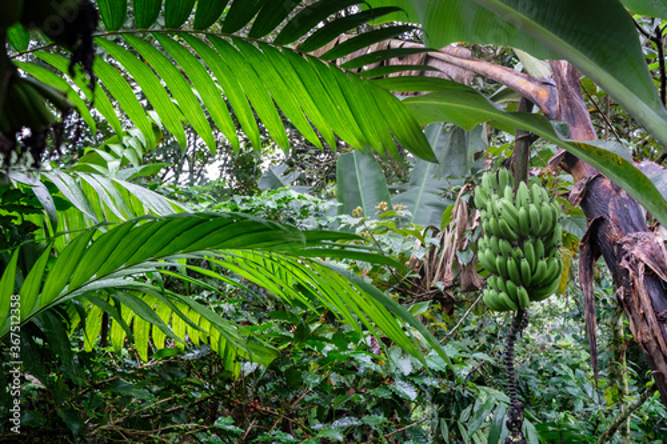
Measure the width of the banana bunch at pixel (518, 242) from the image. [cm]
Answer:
37 cm
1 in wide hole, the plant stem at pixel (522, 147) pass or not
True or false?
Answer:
False
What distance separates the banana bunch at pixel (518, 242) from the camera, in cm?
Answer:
282 cm
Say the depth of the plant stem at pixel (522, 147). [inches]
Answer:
105 in
